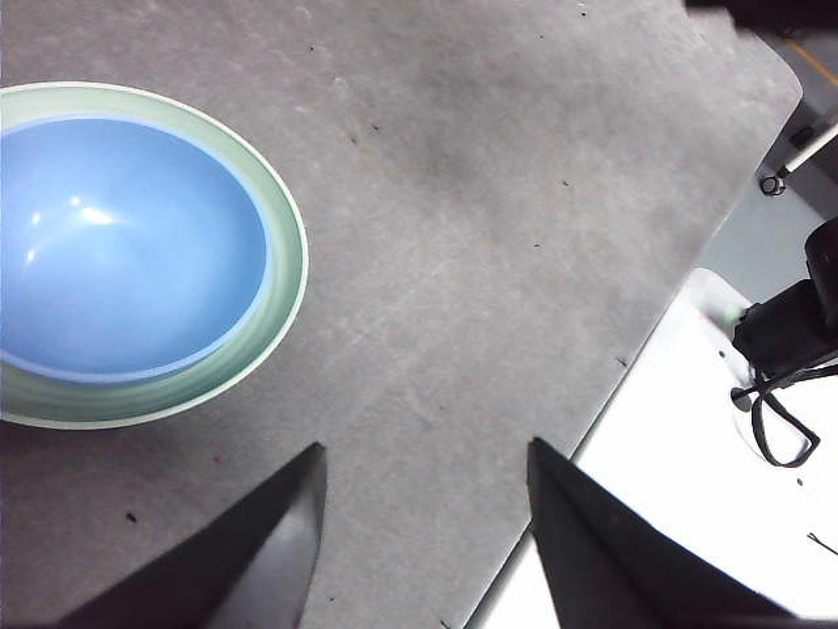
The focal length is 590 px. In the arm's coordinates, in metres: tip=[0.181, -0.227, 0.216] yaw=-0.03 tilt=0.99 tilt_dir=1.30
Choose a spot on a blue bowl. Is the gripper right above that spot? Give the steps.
Blue bowl: pixel (135, 252)
Where the gripper would land: (290, 602)
Offset right in the image ≈ -0.105 m
Offset up in the image ≈ 0.161 m
Image right, in the arm's axes = (cos(yaw), sin(yaw)) = (cos(-0.03), sin(-0.03)) = (1.000, -0.030)
Image up, in the arm's axes = (-sin(yaw), cos(yaw)) = (0.030, 1.000)
Move = offset right × image right + offset up × image up = -0.105 × (1.000, -0.030) + 0.161 × (0.030, 1.000) = (-0.100, 0.164) m
Goal = tip + move = (0.181, -0.227) + (-0.100, 0.164) = (0.081, -0.063) m
Distance to move = √((-0.100)² + 0.164²) = 0.192 m
Lined up (within 0.02 m)? 0.192 ≥ 0.02, so no
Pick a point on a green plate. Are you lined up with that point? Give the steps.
Green plate: pixel (36, 400)
Where the gripper would land: (290, 602)
Offset right in the image ≈ -0.115 m
Offset up in the image ≈ 0.061 m
Image right, in the arm's axes = (cos(yaw), sin(yaw)) = (cos(-0.03), sin(-0.03)) = (1.000, -0.030)
Image up, in the arm's axes = (-sin(yaw), cos(yaw)) = (0.030, 1.000)
Move = offset right × image right + offset up × image up = -0.115 × (1.000, -0.030) + 0.061 × (0.030, 1.000) = (-0.113, 0.064) m
Goal = tip + move = (0.181, -0.227) + (-0.113, 0.064) = (0.068, -0.163) m
Distance to move = √((-0.113)² + 0.064²) = 0.130 m
Lined up (within 0.02 m)? 0.130 ≥ 0.02, so no
